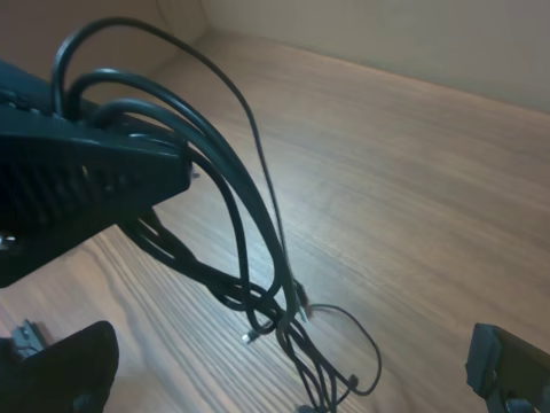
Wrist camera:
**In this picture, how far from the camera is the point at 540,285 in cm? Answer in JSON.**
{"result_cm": 41.3}

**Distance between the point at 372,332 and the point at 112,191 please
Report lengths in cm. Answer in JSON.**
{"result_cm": 39.3}

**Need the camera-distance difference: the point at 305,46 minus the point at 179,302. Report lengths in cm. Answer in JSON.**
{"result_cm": 29.2}

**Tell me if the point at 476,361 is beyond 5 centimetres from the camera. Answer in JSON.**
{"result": true}

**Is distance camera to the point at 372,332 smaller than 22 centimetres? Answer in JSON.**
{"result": false}

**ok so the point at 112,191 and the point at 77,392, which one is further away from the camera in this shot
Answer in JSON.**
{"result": "point at 112,191"}

